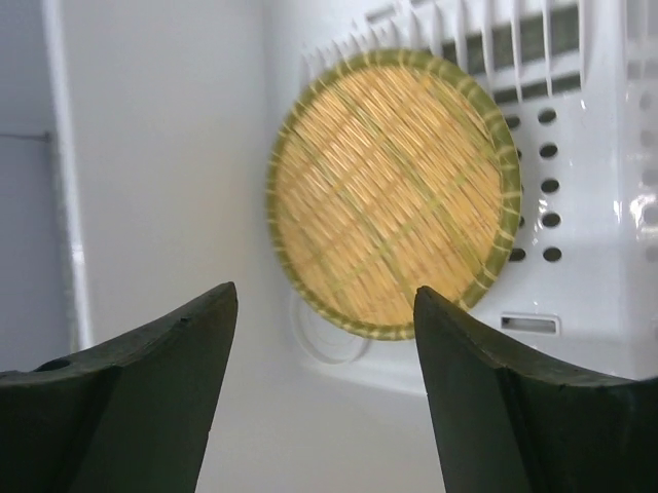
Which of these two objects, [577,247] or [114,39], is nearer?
[577,247]

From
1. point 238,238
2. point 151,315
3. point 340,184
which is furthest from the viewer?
point 238,238

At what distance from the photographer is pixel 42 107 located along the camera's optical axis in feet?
1.80

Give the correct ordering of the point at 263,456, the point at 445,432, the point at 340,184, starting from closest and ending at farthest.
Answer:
the point at 445,432 → the point at 263,456 → the point at 340,184

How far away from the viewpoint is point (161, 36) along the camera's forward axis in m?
0.26

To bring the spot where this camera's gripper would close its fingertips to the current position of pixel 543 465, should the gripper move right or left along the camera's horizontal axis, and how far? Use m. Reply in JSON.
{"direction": "right", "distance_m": 0.036}

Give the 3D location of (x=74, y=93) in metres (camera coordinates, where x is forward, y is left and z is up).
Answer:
(0.221, 0.145, 0.083)

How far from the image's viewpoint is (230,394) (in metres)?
0.29

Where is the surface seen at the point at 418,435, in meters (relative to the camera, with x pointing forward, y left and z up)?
(0.227, -0.046, -0.108)

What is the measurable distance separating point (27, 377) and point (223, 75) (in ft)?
0.89

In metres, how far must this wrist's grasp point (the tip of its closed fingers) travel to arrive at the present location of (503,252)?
0.11

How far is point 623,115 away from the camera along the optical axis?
19.0 cm

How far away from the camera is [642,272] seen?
0.635ft

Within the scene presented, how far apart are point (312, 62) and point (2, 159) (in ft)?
2.00

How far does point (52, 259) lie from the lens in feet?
2.21

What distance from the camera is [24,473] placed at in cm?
5.5

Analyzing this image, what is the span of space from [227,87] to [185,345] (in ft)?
0.79

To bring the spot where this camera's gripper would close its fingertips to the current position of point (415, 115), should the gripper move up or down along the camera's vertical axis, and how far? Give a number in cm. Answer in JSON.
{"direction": "up", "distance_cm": 9.5}

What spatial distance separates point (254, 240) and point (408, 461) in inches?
7.27

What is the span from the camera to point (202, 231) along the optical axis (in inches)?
10.93

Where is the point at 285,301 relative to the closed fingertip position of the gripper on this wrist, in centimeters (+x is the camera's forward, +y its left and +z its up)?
(18.0, 3.7, -2.8)

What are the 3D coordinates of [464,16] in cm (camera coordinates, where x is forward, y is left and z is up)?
(23.0, -7.3, 13.1)

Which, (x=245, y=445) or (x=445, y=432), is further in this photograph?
(x=245, y=445)

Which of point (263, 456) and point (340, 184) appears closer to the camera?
point (263, 456)

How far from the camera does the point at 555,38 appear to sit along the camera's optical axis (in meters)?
0.20

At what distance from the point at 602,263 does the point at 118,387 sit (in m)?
0.22

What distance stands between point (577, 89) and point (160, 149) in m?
0.24
